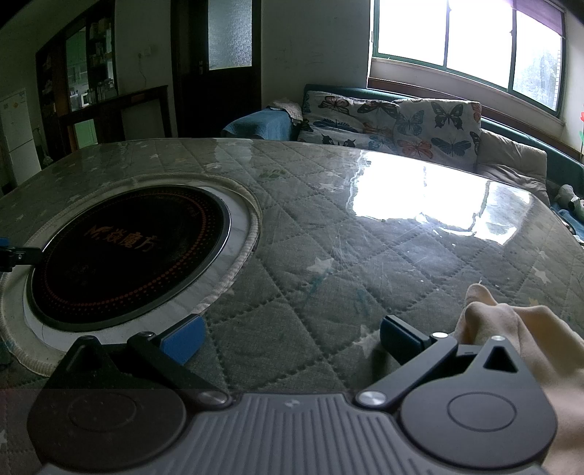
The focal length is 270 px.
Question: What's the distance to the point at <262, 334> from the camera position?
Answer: 6.2 in

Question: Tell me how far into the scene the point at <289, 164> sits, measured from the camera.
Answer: 14.9 in

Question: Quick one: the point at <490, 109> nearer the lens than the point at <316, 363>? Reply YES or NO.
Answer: NO

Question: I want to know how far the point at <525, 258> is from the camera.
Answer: 8.5 in

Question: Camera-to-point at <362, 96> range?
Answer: 60.6 in

